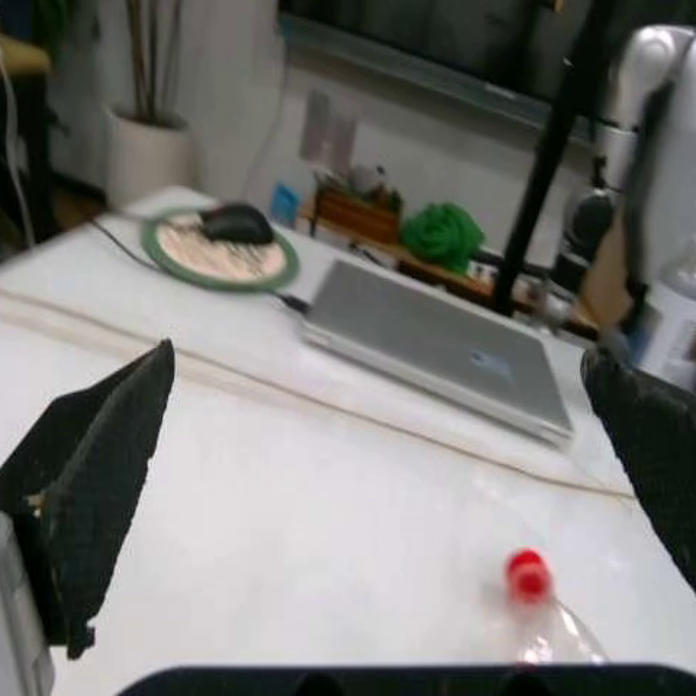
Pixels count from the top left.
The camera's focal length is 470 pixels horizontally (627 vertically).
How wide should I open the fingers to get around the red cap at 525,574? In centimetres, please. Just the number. 2.9
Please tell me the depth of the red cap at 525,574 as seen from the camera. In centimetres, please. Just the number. 33.1
